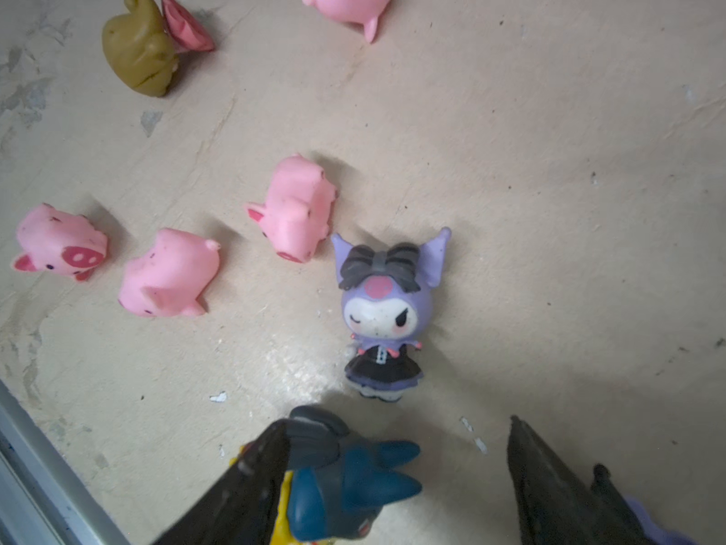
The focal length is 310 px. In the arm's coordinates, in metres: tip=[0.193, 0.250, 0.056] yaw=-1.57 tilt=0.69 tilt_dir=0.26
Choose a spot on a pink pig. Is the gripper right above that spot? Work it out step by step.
Pink pig: at (165, 280)
Spot straight below the gripper: (416, 410)
Error right in the picture ≈ -0.112 m
Error up in the picture ≈ 0.054 m
Picture right, in the arm's axes = (cos(yaw), sin(yaw)) = (cos(-1.57), sin(-1.57)) = (0.001, -1.000)
Picture up, in the arm's axes = (-sin(yaw), cos(yaw)) = (1.000, 0.001)
Move = error right × picture right + error up × picture up = -0.112 × (0.001, -1.000) + 0.054 × (1.000, 0.001) = (0.054, 0.112) m
New position = tip + move = (0.193, 0.250) + (0.054, 0.112) = (0.247, 0.362) m
Distance to move = √(0.054² + 0.112²) = 0.124 m
Lined up (within 0.02 m)? 0.124 ≥ 0.02, so no
